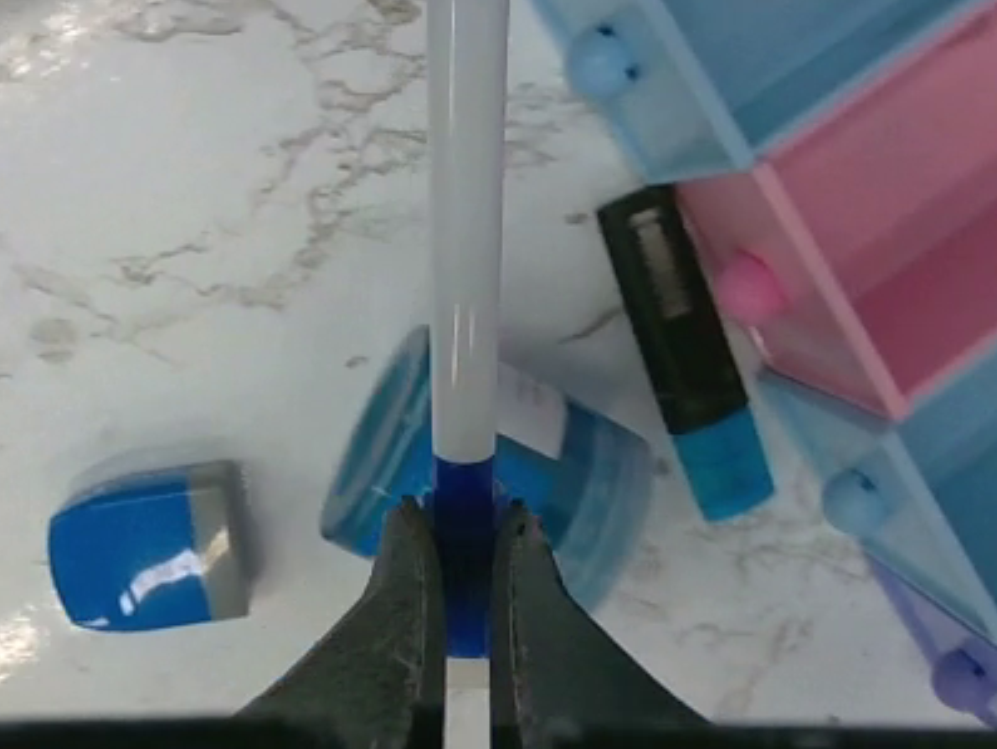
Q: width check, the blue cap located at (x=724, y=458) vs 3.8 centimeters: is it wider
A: No
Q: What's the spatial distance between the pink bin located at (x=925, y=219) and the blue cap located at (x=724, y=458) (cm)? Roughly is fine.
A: About 10 centimeters
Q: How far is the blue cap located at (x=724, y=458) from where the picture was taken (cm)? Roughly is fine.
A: About 30 centimeters
